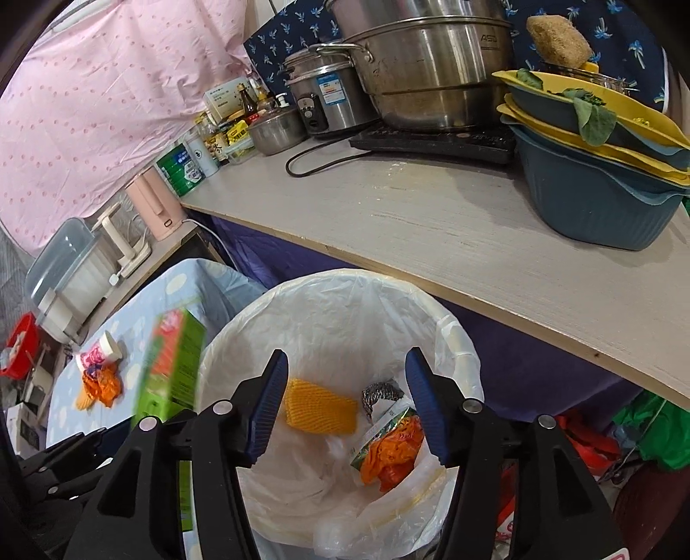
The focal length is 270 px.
which is nearer, the steel scourer near column 380, row 394 or the orange wrapper near column 388, row 452
orange wrapper

which is nearer, the surface at column 302, row 272 or the bin near column 345, row 301
bin near column 345, row 301

which is nearer, the surface at column 474, row 362 or the counter near column 431, row 224
surface at column 474, row 362

which is nearer, the surface at column 562, row 345 or the surface at column 440, row 218
surface at column 562, row 345

which is nearer, the surface at column 259, row 383 or the surface at column 398, row 368
surface at column 259, row 383

How far does the bin near column 345, row 301 sit from the counter near column 431, row 224? I need it in metres. A rough figure will do. Digits only.
0.12

For this image, determine the depth of the surface at column 560, row 309. I need it in metres. A rough figure will do. Digits only.
0.15

